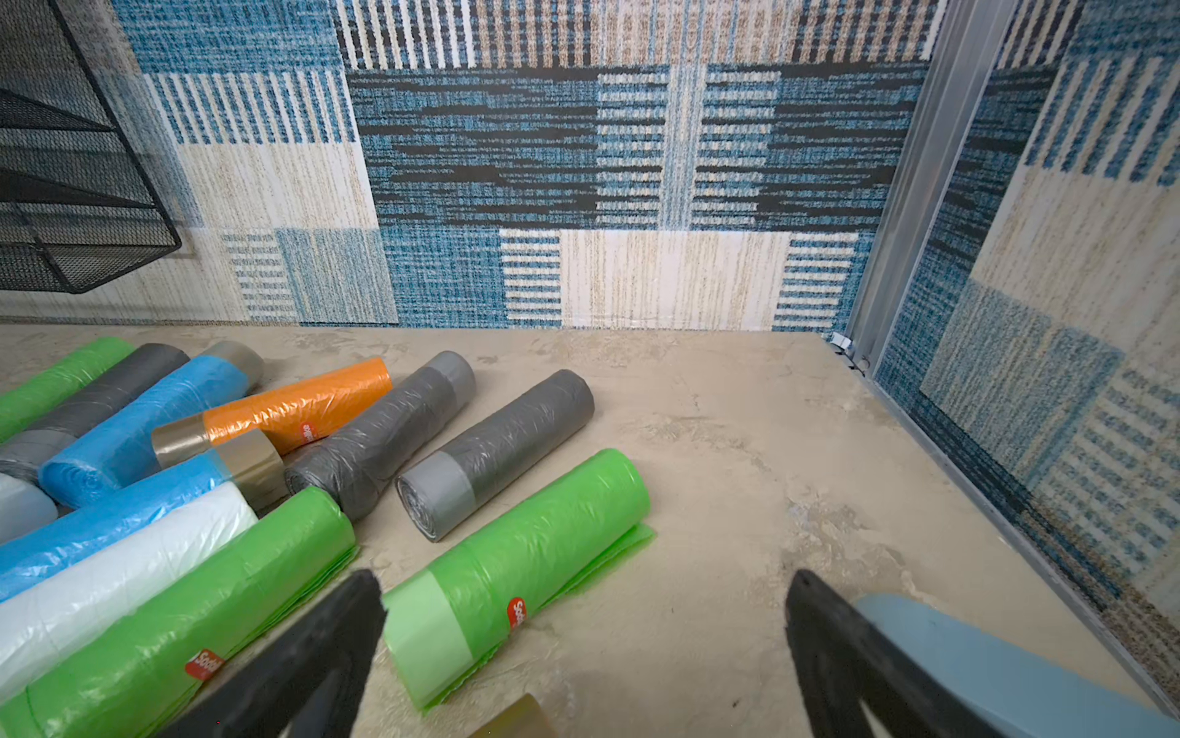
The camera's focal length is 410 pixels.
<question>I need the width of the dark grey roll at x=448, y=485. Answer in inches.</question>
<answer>1.7</answer>
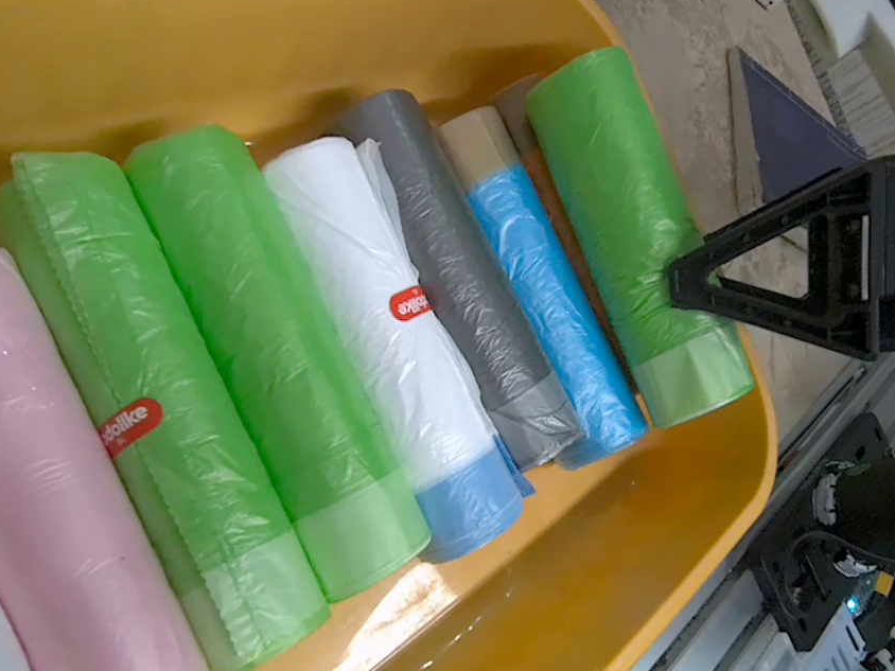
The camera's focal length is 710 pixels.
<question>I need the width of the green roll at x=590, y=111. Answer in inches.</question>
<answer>1.8</answer>
